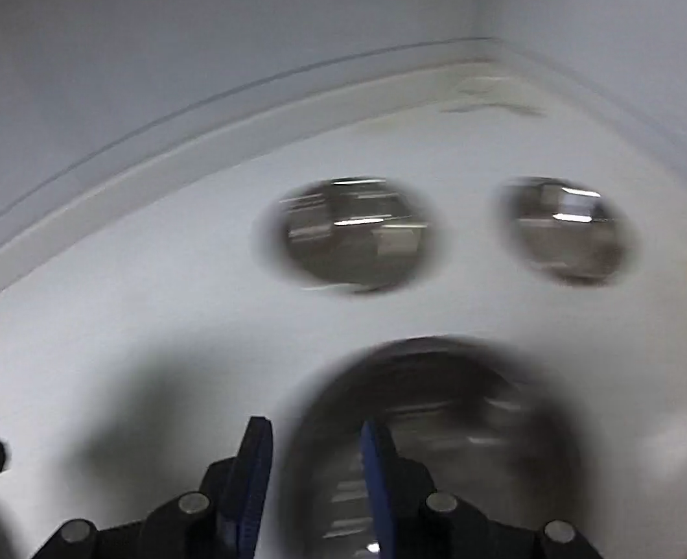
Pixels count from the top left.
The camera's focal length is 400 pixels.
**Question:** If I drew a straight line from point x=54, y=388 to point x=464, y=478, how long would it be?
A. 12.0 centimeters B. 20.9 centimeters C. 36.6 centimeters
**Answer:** C. 36.6 centimeters

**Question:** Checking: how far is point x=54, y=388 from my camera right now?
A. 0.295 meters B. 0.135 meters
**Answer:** A. 0.295 meters

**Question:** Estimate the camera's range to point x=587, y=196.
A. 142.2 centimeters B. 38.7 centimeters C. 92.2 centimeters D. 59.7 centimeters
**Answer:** B. 38.7 centimeters

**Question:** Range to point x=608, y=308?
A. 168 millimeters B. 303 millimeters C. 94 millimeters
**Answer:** B. 303 millimeters

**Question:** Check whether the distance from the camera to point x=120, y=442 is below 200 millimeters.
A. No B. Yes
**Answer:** A. No

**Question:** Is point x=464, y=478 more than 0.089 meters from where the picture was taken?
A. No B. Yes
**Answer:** B. Yes

